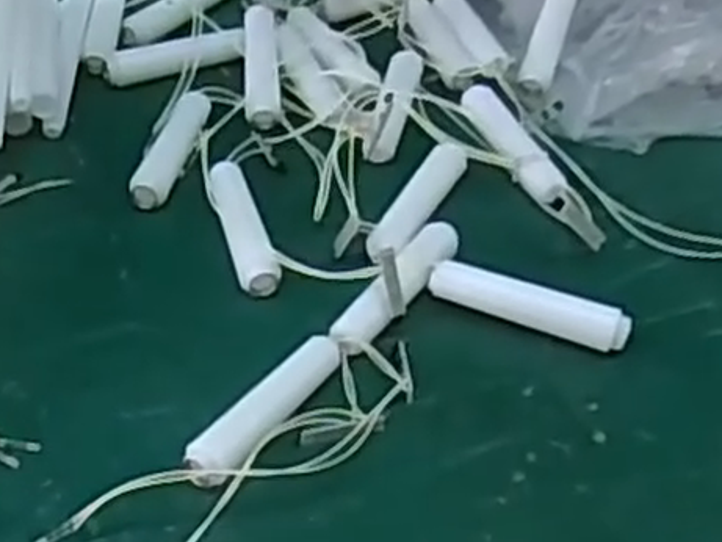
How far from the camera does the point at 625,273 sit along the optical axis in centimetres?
56.8

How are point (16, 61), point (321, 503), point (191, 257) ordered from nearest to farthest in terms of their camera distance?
point (321, 503) < point (191, 257) < point (16, 61)

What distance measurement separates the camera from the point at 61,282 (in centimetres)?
53.3

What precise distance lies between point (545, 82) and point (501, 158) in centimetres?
8.8

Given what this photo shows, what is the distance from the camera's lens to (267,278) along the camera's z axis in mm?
530

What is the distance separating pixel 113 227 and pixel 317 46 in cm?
18.6

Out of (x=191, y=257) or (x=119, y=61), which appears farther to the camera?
(x=119, y=61)

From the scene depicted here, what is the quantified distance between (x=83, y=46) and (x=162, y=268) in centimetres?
19.2

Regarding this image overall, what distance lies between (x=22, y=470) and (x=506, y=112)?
338 millimetres

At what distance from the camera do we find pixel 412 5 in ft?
2.39

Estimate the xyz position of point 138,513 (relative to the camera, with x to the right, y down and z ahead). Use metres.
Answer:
(-0.088, 0.096, 0.438)

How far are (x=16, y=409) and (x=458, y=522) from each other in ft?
0.63

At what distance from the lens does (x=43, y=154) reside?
60.5 cm

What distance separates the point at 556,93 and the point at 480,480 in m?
0.29

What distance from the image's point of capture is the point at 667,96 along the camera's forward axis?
0.68 meters

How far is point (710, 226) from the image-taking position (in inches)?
23.79

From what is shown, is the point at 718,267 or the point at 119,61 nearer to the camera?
the point at 718,267

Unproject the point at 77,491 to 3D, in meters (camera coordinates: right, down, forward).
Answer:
(-0.114, 0.089, 0.445)

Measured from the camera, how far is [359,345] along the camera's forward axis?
50.0 cm

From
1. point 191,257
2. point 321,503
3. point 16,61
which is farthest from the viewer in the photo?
point 16,61

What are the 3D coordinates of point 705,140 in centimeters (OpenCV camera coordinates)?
(19.2, -7.3, 66.6)

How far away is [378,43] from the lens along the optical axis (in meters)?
0.68
